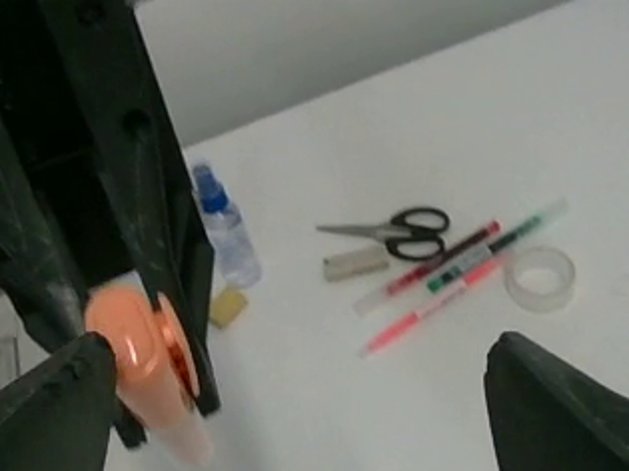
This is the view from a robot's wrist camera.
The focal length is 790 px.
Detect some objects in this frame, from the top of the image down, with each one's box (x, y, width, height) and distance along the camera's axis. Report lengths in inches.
green pen: [425, 200, 142, 95], 25.0 in
black scissors: [317, 206, 134, 55], 26.1 in
white eraser: [323, 245, 66, 36], 25.7 in
clear tape roll: [505, 247, 72, 66], 24.4 in

